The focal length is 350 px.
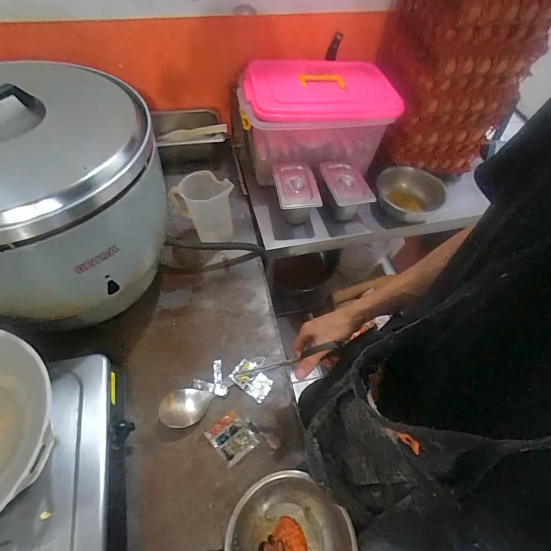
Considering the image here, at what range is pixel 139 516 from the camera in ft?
2.008

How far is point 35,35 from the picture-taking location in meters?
0.875

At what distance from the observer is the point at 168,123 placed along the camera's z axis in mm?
1177

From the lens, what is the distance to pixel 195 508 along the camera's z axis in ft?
2.104

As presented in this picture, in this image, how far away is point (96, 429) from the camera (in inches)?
24.66

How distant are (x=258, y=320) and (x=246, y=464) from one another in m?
0.306

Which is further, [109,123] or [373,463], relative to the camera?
[109,123]

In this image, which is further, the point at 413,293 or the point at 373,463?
the point at 413,293

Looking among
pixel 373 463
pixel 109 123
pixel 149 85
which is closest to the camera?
pixel 373 463

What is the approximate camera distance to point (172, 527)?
0.614 meters

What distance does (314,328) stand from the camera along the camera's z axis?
22.65 inches

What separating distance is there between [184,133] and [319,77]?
17.13 inches

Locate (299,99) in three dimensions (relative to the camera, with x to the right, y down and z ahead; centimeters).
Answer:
(6.5, -47.6, 93.7)

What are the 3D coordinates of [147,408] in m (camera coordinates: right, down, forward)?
(-0.264, 0.275, 0.713)

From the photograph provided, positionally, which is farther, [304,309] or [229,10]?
[304,309]

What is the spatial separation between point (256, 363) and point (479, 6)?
89.6cm

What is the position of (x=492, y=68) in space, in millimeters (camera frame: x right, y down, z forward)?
(531, -506, 844)

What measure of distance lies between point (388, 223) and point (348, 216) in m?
0.121

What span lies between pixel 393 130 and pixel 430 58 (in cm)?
17.5

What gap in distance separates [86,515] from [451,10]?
118.1cm

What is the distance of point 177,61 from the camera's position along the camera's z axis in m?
0.942

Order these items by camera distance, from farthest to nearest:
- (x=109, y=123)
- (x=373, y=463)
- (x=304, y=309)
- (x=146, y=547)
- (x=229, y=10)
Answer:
(x=304, y=309)
(x=229, y=10)
(x=109, y=123)
(x=146, y=547)
(x=373, y=463)

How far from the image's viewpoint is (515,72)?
34.07 inches
